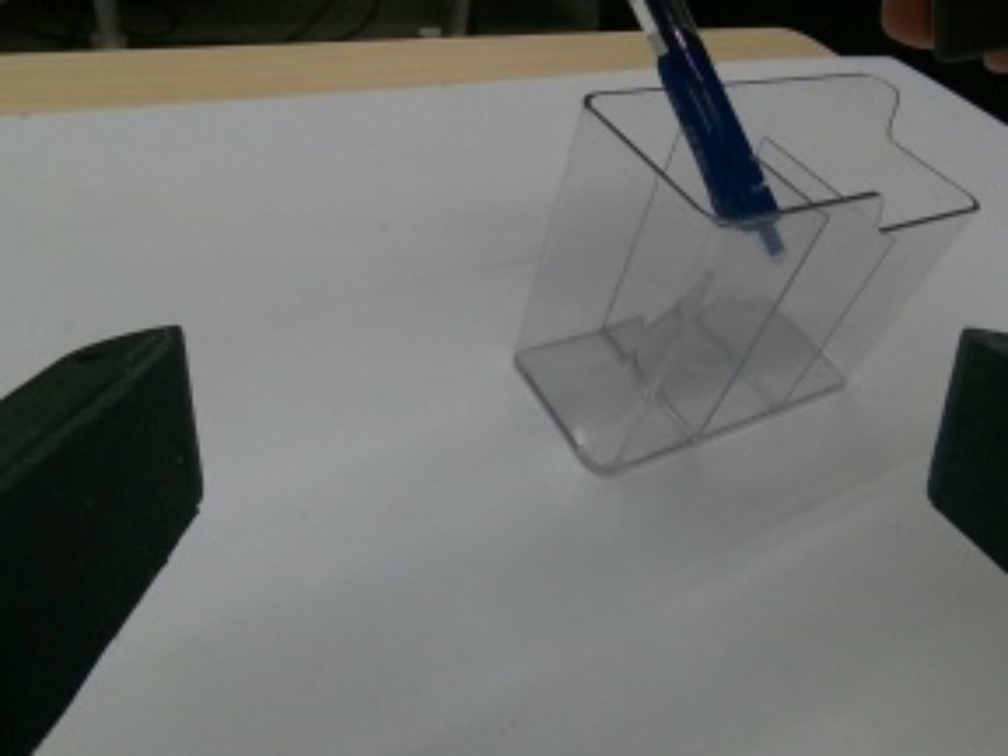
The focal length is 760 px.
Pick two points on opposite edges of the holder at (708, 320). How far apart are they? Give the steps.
True span ≈ 14.4 cm
Edges: (527, 314), (923, 162)
Span in the image = sqrt((923 - 527)^2 + (314 - 162)^2) = 424 px
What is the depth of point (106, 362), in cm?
8.2
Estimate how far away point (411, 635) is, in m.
0.20
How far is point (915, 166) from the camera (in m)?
0.26
